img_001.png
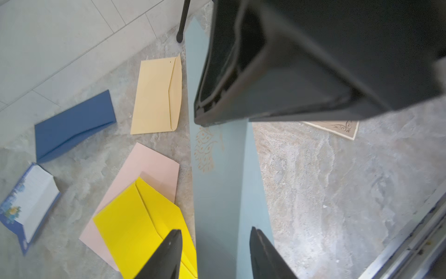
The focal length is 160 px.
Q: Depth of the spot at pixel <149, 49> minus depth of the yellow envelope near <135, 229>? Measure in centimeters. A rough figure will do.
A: 15 cm behind.
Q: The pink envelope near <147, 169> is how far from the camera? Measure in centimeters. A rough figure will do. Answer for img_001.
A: Estimated at 35 cm.
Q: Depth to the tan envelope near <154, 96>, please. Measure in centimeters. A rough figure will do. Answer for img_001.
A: It's roughly 40 cm from the lens.
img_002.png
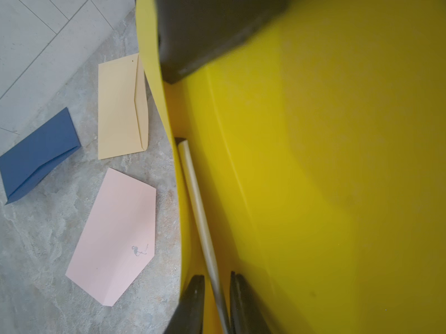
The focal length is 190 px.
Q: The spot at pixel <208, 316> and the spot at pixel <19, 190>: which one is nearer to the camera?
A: The spot at pixel <208, 316>, by the look of it.
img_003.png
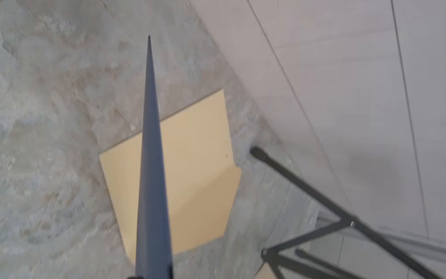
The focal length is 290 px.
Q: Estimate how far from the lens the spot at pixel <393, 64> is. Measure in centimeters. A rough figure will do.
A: About 38 cm from the camera.
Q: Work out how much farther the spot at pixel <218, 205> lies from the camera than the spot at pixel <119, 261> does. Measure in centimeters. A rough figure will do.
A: Close to 14 cm.
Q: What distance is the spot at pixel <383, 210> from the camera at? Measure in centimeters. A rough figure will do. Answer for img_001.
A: The depth is 28 cm.
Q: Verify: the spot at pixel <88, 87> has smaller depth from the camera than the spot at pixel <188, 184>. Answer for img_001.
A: no
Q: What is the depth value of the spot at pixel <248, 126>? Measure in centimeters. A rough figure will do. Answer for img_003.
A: Estimated at 49 cm.
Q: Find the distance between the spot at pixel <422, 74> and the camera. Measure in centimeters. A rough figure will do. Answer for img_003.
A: That's 38 cm.
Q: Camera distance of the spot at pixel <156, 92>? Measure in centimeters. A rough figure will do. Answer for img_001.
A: I'd estimate 41 cm.
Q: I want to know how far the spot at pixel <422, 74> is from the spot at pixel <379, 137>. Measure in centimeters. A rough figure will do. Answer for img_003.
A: About 13 cm.
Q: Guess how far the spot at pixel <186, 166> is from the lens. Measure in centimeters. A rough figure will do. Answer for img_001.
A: Looks like 34 cm.
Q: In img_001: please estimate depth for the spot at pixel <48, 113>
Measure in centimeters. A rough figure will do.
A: Maybe 42 cm.
